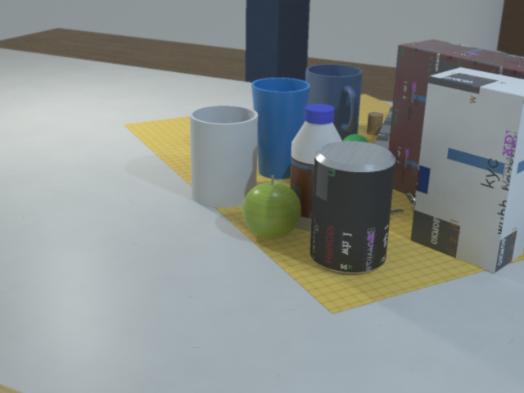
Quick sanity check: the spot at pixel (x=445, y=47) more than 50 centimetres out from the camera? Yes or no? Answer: Yes
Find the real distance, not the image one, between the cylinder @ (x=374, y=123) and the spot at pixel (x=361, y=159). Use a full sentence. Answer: The vector from the cylinder @ (x=374, y=123) to the spot at pixel (x=361, y=159) has a length of 42.7 centimetres.
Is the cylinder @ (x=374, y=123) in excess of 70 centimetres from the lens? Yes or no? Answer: Yes
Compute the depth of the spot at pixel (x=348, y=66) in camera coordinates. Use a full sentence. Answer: The z-distance from the camera to the spot at pixel (x=348, y=66) is 105.0 centimetres.
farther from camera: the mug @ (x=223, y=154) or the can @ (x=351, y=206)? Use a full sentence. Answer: Comparing the can @ (x=351, y=206) and the mug @ (x=223, y=154), the more distant object is the mug.
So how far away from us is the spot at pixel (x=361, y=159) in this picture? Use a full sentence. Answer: Seen from the camera, the spot at pixel (x=361, y=159) lies at a depth of 63.2 centimetres.
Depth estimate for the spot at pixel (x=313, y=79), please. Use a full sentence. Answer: Seen from the camera, the spot at pixel (x=313, y=79) lies at a depth of 100.2 centimetres.
